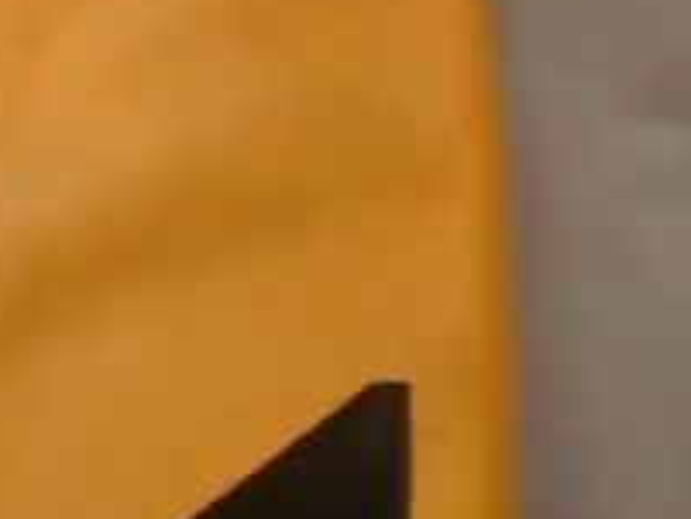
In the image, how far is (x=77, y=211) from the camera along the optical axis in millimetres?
189

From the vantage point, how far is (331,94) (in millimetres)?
191

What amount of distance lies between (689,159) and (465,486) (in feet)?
0.213

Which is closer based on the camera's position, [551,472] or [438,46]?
[551,472]

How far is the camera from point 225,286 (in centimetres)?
18.0

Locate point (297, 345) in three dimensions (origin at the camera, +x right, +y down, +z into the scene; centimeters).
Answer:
(-0.7, 1.3, 17.5)

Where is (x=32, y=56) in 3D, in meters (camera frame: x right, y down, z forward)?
(-0.054, -0.035, 0.201)

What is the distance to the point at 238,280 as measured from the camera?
18.0 centimetres

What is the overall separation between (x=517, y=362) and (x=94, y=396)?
6.5cm

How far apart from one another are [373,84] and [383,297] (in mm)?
39

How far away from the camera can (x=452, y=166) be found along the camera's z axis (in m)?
0.183

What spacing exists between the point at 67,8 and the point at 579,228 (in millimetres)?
99

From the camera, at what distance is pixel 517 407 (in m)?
0.167

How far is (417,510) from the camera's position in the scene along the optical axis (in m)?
0.163

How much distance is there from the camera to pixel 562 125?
18.4 cm

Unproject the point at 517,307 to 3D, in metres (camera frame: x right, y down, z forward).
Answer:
(0.027, 0.008, 0.173)

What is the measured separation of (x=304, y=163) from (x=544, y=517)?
0.228 feet

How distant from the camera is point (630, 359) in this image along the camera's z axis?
0.168 metres

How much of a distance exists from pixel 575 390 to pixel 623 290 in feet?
0.059
